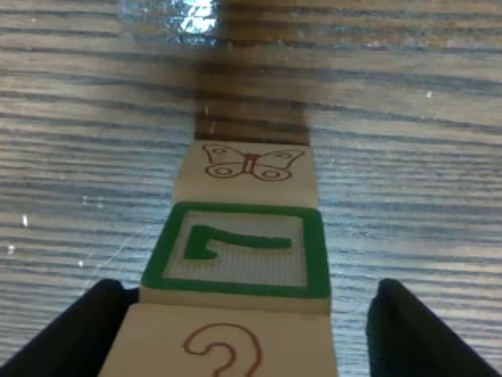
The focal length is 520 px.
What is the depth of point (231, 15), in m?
0.12
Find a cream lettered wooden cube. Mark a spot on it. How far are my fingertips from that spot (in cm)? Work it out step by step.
Where the fingertips would meet: at (231, 309), depth ~ 9.5 cm
Cream lettered wooden cube: at (197, 358), depth ~ 6.6 cm
Forward = object depth - fingertip depth = 6.6 - 9.5 = -2.9 cm
Right of the fingertips ~ -0.4 cm
Down from the fingertips ~ -0.4 cm
Straight-line distance = sqrt(forward**2 + right**2 + down**2) = sqrt((-2.9)**2 + (-0.4)**2 + (-0.4)**2) = 3.0 cm
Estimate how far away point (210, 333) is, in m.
0.07
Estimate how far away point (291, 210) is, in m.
0.10
